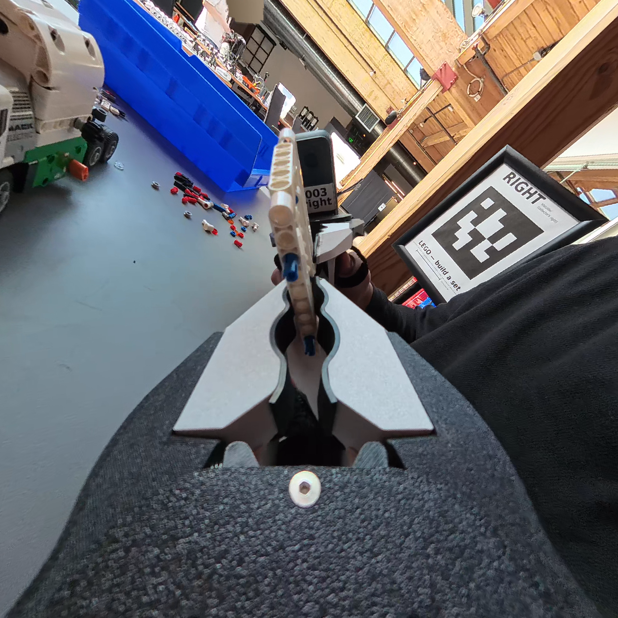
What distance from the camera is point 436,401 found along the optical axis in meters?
0.071

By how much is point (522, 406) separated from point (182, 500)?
0.290 metres

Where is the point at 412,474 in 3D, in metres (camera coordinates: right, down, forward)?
(0.021, 0.033, 0.052)

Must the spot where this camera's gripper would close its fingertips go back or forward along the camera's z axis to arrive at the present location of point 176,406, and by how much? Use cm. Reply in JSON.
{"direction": "back", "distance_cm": 8.3}

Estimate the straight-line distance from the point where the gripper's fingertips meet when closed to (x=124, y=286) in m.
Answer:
0.126

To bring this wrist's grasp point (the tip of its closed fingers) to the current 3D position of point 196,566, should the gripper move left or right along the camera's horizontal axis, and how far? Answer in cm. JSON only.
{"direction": "left", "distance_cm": 1.8}

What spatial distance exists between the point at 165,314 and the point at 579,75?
0.968m

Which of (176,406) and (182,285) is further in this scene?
(182,285)

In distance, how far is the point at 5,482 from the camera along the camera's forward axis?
0.090 m

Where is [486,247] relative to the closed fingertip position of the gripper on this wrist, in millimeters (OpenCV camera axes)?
(389, -121, 415)

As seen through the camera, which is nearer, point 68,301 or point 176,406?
point 176,406

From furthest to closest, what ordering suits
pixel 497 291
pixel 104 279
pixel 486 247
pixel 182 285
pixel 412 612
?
pixel 486 247, pixel 497 291, pixel 182 285, pixel 104 279, pixel 412 612

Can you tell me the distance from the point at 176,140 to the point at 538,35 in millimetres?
4828

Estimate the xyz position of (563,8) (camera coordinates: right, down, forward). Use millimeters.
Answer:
(2548, -3002, 2593)

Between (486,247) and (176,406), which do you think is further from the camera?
(486,247)

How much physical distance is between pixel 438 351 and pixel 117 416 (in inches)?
12.90

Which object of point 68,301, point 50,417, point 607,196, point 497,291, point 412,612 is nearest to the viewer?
point 412,612

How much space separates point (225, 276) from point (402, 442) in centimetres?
23.8

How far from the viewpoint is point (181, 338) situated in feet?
0.586

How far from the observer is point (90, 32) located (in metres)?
0.344

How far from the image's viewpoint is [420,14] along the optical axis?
3.808 meters

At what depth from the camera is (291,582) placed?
0.129 feet

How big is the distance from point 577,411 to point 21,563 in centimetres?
33.0

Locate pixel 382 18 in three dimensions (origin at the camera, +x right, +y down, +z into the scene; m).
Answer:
(1.392, -5.527, 4.928)

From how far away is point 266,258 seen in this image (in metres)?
0.360

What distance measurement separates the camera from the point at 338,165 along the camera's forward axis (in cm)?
387.5

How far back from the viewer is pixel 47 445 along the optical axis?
0.103 metres
